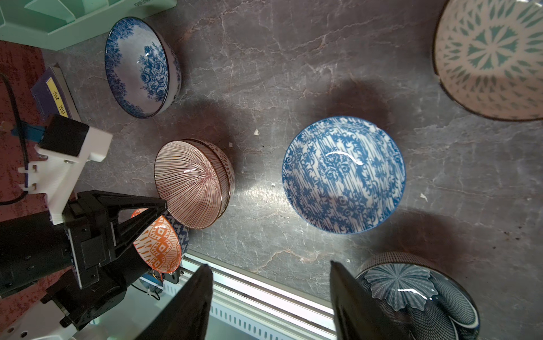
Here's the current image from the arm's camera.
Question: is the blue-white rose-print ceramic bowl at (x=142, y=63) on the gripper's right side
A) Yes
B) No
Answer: B) No

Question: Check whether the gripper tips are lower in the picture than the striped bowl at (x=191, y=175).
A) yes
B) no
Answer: A) yes

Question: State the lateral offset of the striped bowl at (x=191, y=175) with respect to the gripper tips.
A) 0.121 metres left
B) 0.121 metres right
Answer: A) 0.121 metres left

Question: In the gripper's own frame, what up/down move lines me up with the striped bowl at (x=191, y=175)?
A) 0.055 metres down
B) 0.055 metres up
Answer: A) 0.055 metres down

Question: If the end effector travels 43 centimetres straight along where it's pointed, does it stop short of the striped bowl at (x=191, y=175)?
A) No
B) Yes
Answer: A) No

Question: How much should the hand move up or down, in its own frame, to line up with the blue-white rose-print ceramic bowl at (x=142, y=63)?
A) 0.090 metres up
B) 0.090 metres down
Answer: A) 0.090 metres up

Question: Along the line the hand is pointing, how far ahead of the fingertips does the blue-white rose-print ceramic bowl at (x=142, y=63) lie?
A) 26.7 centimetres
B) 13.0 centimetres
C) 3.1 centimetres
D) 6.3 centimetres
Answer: A) 26.7 centimetres

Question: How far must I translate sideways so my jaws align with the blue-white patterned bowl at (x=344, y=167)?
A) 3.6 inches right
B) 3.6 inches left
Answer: A) 3.6 inches right

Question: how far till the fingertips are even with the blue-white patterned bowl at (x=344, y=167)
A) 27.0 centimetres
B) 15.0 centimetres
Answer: B) 15.0 centimetres

